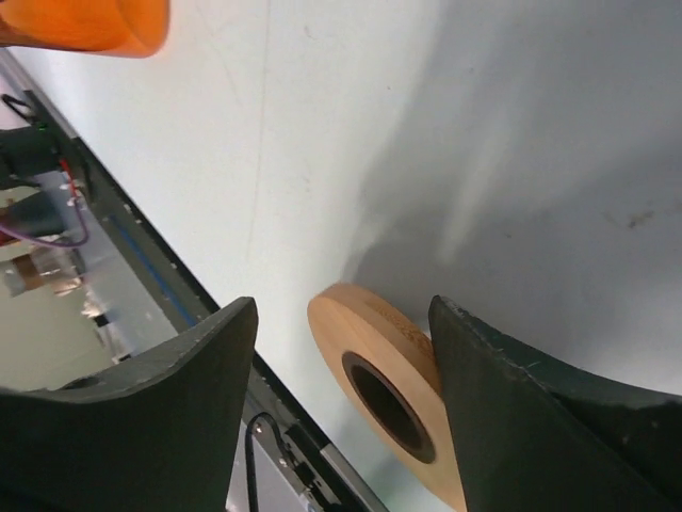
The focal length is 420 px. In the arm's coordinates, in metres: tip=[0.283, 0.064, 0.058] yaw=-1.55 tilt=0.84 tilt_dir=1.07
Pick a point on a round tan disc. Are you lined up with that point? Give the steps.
Round tan disc: pixel (377, 354)
Going straight down, the gripper lands at: (426, 255)
Gap right in the image ≈ 0.006 m (measured in the arm's xy plane; from this camera angle, the point appears left of the landing spot)
Gap up in the image ≈ -0.027 m
Image right, in the arm's axes = (cos(yaw), sin(yaw)) = (cos(-1.55), sin(-1.55)) = (0.021, -1.000)
Image up, in the arm's axes = (-sin(yaw), cos(yaw)) = (1.000, 0.021)
Move = gap right × image right + gap up × image up = 0.006 × (0.021, -1.000) + (-0.027) × (1.000, 0.021) = (-0.027, -0.007) m
Target = tip + move = (0.283, 0.064) + (-0.027, -0.007) = (0.256, 0.057) m
Length of the move = √((-0.027)² + (-0.007)²) = 0.028 m
Lined up (within 0.02 m)? 0.028 ≥ 0.02, so no
